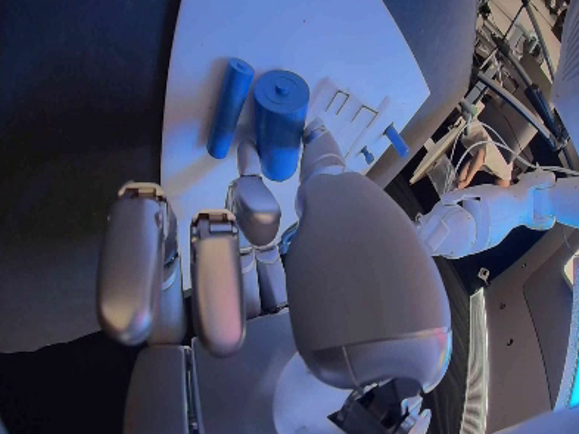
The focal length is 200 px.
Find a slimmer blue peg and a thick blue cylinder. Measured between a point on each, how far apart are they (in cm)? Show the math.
Slimmer blue peg: at (232, 108), depth ≈ 9.9 cm
Thick blue cylinder: at (279, 122), depth ≈ 11.1 cm
Gap across the image ≈ 2.5 cm
Depth gap = 11.1 − 9.9 = 1.2 cm
Total distance = √(gap across the image² + depth gap²) = √(2.5² + 1.2²) = 2.8 cm
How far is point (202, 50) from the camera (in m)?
0.081
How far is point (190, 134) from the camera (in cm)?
11.2
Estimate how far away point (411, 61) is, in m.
0.192
